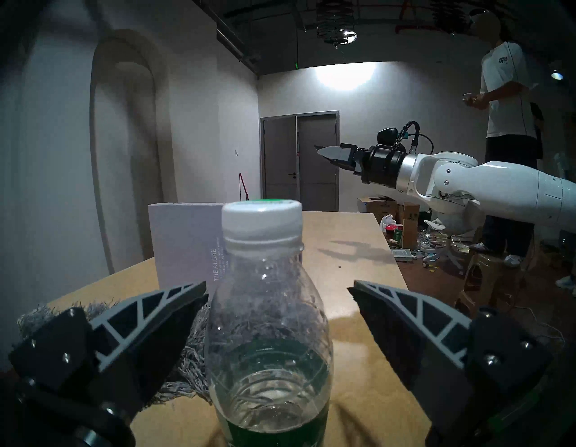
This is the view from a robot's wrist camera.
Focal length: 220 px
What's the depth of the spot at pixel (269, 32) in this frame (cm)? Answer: Approximately 463.3 cm.
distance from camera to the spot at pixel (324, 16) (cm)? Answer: It's roughly 159.1 cm from the lens.
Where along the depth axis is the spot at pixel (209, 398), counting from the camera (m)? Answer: Roughly 0.177 m from the viewpoint.
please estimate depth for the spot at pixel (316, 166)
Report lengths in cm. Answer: Roughly 410.4 cm.
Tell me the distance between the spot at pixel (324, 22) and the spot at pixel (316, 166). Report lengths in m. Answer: Approximately 2.601 m.
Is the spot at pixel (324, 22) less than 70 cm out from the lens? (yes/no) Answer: no
